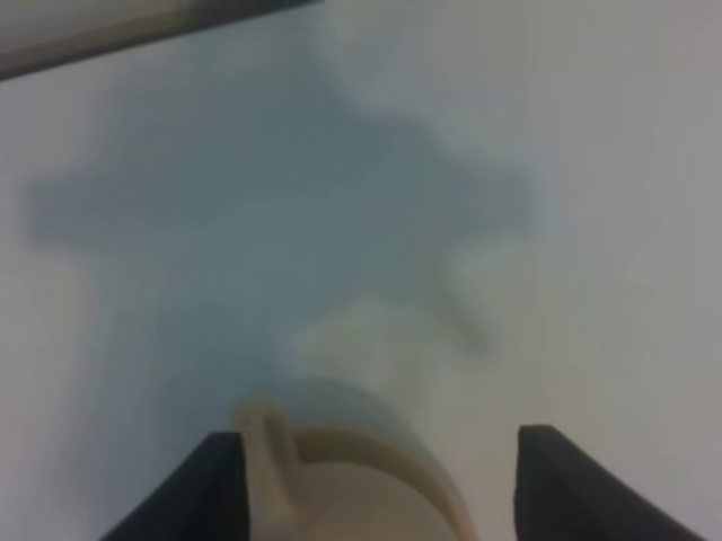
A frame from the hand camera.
is pixel (316, 494) closer than 99 millimeters to the camera Answer: No.
depth from camera for the blurred teapot near (361, 475)
Measure in millimetres. Leave out the unit. Answer: 243
How far away from the viewer does pixel (414, 51) sit, in millimetres? Leave out the unit. Answer: 268
Could you estimate how far pixel (240, 197) is from the camera, in millimetres? Leave out the unit. Answer: 261
Can you tell how far pixel (199, 37) is from the camera, in millimetres? Leave out the unit. Answer: 271
